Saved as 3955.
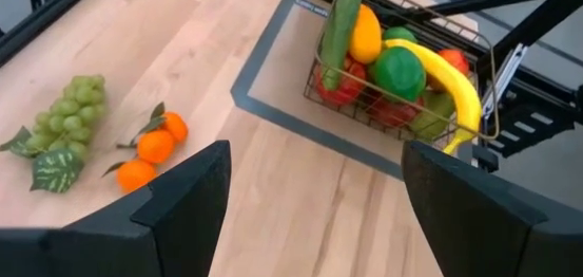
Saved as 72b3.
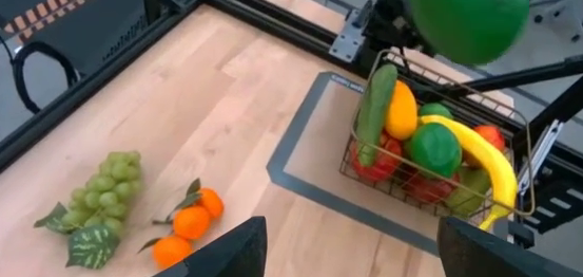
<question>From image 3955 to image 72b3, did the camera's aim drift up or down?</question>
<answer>up</answer>
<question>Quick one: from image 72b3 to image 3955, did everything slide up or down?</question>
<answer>up</answer>
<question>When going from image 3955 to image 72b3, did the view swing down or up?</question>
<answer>up</answer>
